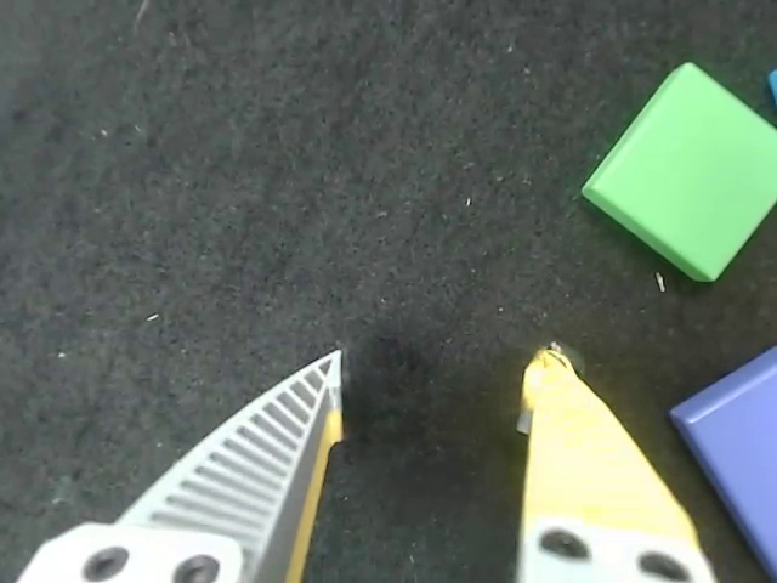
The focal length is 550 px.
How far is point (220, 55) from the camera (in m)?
0.129
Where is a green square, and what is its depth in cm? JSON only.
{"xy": [692, 164], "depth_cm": 12.0}
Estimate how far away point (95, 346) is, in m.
0.133
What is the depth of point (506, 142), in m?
0.129
